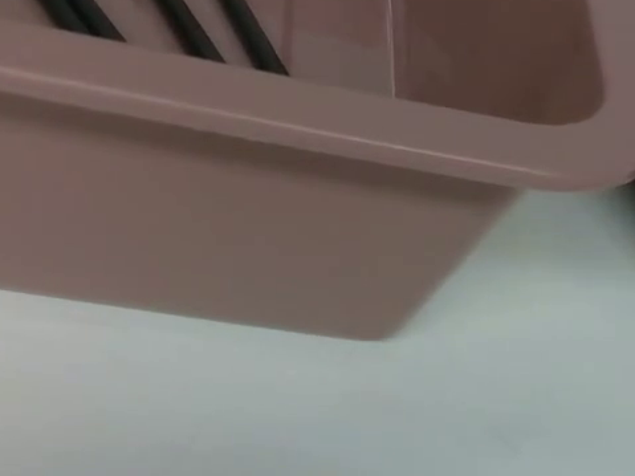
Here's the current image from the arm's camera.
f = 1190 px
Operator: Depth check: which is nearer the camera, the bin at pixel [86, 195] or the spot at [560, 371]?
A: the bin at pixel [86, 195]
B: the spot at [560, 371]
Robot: A
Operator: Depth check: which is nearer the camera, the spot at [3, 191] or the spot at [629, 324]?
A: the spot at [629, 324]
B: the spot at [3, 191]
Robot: B
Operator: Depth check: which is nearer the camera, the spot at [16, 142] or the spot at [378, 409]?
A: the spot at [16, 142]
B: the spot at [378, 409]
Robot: A
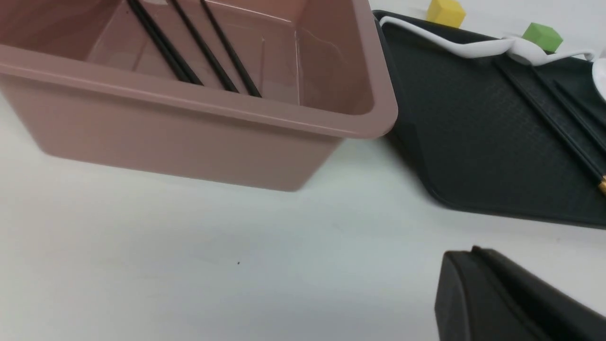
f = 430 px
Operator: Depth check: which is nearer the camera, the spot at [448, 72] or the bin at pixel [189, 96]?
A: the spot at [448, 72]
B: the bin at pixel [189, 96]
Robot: B
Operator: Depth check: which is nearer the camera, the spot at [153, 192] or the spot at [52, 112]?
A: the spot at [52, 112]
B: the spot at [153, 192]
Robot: A
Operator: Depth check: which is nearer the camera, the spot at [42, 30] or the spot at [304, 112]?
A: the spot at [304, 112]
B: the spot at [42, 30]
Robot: A
